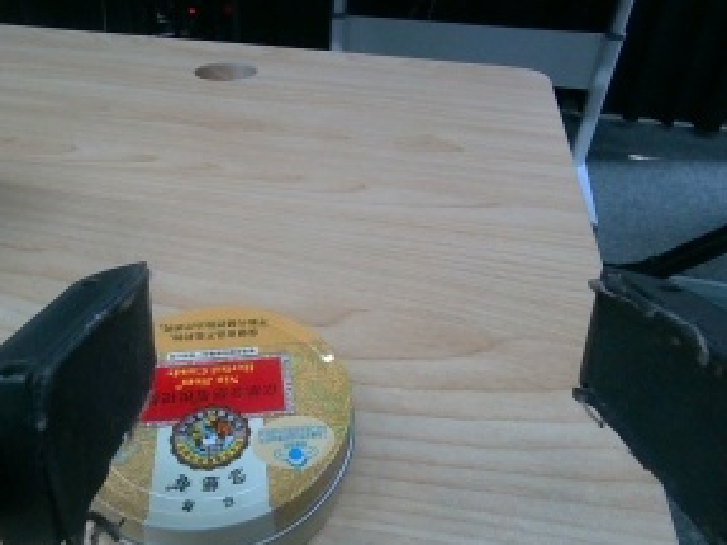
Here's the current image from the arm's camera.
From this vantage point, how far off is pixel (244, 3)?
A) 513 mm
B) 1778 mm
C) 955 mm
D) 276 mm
B
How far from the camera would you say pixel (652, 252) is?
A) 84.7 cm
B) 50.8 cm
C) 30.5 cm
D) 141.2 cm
D
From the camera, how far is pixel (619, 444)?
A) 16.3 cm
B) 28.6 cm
A
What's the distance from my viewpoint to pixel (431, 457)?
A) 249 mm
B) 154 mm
B
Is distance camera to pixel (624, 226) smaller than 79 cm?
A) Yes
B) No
B
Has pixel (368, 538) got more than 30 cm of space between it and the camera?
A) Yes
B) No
B
